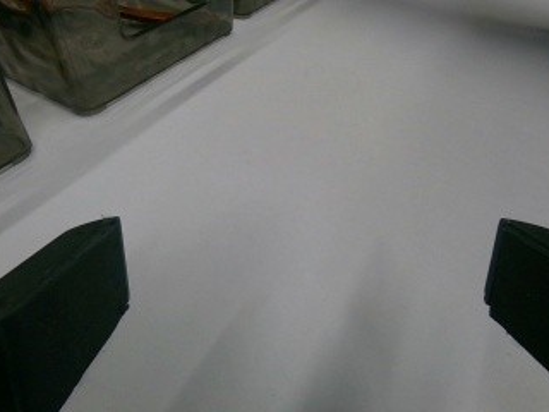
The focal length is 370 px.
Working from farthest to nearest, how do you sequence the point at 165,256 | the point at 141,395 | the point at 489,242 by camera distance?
the point at 489,242, the point at 165,256, the point at 141,395

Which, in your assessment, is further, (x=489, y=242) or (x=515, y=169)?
(x=515, y=169)

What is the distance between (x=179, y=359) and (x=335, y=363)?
0.06m

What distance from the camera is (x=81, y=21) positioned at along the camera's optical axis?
17.7cm

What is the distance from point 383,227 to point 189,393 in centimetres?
11.1

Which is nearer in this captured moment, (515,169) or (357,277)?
(357,277)

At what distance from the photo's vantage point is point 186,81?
24.2 cm

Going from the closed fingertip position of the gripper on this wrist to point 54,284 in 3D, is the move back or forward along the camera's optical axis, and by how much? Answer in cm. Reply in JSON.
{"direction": "back", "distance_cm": 5.4}

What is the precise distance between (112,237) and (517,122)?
273mm

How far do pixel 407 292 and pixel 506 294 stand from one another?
0.08 metres

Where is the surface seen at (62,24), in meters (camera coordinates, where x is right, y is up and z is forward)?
(-0.099, 0.085, 0.172)

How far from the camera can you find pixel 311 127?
22.4cm

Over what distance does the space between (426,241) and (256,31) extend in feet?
0.72

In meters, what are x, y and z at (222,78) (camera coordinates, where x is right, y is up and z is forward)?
(-0.035, 0.086, 0.250)

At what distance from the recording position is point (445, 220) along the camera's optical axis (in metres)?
0.19

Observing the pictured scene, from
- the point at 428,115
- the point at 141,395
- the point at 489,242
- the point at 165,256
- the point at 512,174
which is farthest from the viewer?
the point at 428,115

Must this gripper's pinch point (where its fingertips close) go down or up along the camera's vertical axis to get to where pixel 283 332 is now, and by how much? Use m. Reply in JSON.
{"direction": "down", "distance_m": 0.040}

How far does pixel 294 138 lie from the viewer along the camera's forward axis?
216 mm

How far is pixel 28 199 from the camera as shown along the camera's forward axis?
0.545 feet

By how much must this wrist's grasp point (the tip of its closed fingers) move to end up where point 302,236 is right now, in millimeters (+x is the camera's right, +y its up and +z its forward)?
(4, -6, 56)

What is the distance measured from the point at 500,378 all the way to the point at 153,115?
0.682 feet

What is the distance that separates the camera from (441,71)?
290mm

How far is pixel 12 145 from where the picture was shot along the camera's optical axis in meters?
0.17

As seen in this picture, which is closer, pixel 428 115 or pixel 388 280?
pixel 388 280

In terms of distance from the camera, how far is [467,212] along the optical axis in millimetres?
191

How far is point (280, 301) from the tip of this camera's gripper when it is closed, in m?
0.05

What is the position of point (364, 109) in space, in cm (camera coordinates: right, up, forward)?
(5.9, 6.3, 24.4)
